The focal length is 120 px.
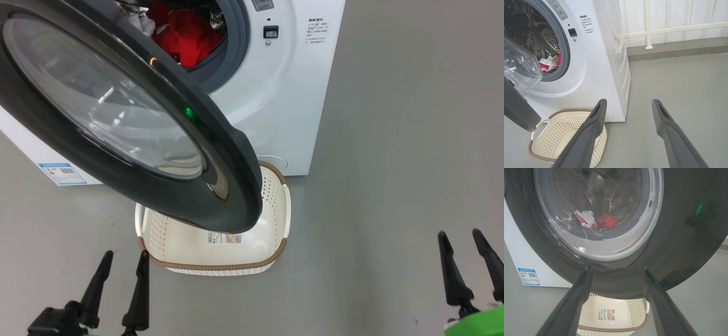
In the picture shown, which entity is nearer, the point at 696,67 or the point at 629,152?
the point at 629,152

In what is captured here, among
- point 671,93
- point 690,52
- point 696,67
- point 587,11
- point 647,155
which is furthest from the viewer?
point 690,52

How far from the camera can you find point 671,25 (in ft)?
3.451

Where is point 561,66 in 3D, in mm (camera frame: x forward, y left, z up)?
(456, 207, 65)

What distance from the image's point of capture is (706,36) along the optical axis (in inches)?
42.98

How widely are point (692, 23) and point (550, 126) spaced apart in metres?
1.343

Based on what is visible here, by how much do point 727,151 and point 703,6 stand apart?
1.139 meters

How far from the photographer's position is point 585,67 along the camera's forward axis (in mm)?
424

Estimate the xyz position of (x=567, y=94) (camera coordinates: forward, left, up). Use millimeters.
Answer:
(522, 209, -47)

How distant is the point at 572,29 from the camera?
0.363m

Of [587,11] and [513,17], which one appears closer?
[587,11]

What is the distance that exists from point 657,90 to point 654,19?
2.397 ft

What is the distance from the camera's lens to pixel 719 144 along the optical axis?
399 mm

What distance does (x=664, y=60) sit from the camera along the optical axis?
1027 millimetres

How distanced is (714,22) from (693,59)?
1.406 ft

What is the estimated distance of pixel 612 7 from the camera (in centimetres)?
46.2

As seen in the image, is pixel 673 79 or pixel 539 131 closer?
pixel 539 131

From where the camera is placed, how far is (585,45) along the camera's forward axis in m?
0.368

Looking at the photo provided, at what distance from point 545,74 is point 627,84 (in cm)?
42.5

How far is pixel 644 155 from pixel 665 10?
3.763 ft

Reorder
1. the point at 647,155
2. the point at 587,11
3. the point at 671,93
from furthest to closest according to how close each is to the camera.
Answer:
1. the point at 671,93
2. the point at 647,155
3. the point at 587,11

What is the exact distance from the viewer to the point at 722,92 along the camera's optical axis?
1.939ft

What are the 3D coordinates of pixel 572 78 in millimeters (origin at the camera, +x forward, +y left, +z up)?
(486, 178, 22)
